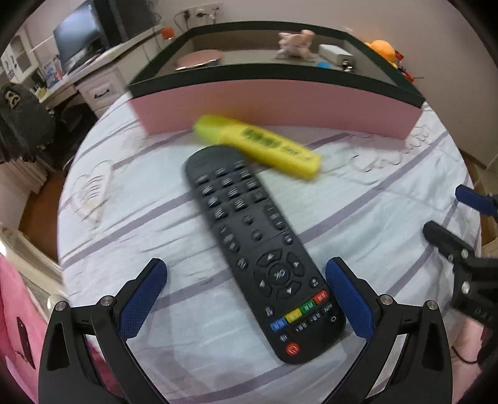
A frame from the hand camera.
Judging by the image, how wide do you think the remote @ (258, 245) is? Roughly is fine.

approx. 4 centimetres

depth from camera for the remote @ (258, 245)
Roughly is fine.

approx. 10 centimetres

